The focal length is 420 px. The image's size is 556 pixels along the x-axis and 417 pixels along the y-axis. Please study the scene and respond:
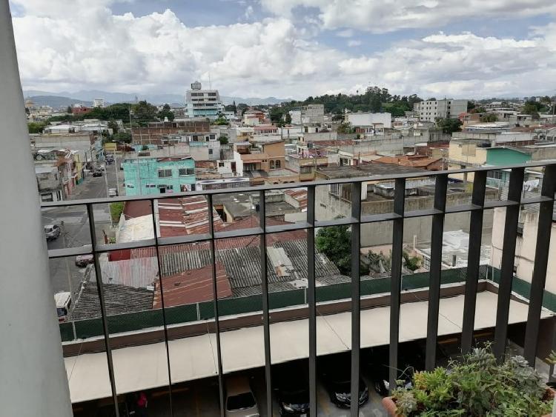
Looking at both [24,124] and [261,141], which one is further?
[261,141]

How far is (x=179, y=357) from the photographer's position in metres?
5.50

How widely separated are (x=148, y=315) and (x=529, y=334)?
4954mm

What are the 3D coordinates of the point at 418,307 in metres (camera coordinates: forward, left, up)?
(6.95, -2.34, -1.64)

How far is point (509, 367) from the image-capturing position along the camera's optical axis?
1531 mm

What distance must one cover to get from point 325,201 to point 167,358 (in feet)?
31.7

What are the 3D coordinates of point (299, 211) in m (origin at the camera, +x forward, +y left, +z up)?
(10.88, -0.57, -0.08)

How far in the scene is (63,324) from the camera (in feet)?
18.3

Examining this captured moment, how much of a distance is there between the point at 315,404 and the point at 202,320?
14.4 feet

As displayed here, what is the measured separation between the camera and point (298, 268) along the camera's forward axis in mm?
8164

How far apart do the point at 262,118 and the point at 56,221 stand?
41824 millimetres

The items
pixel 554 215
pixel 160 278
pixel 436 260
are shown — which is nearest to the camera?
pixel 160 278

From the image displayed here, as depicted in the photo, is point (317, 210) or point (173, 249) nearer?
point (173, 249)

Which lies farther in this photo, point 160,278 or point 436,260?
point 436,260

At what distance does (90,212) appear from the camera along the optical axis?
1.42 metres

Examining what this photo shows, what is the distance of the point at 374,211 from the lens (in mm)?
9250

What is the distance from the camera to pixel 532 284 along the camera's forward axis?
6.75 feet

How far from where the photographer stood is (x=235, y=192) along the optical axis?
5.03ft

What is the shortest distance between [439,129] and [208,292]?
27304mm

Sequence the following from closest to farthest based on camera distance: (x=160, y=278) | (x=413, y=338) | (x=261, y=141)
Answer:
(x=160, y=278) < (x=413, y=338) < (x=261, y=141)

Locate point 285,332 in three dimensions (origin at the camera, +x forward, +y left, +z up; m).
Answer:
(6.06, -0.10, -1.81)

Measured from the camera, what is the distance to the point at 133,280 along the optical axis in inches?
314

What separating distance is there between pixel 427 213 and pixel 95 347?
17.2 feet
